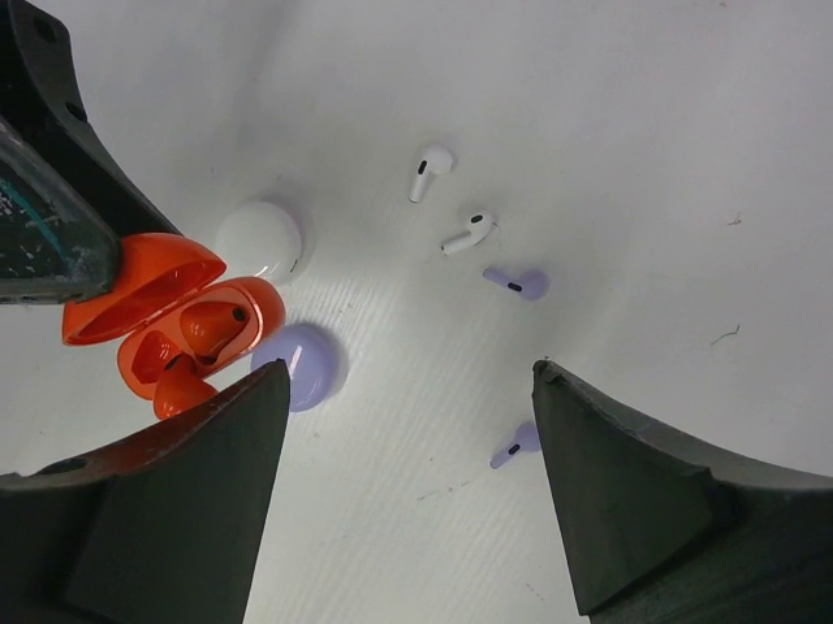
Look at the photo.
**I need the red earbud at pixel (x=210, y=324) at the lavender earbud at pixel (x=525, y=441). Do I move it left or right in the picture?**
Right.

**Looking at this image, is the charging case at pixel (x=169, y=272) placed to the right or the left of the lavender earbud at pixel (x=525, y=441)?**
Left.

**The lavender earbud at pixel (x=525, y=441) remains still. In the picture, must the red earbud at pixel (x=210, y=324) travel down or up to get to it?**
Down.

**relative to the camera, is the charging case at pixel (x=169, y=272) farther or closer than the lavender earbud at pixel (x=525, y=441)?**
Closer.

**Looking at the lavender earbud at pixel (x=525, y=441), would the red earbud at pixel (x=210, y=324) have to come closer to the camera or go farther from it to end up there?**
Farther.

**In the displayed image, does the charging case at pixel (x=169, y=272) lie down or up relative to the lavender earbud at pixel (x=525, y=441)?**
Up.

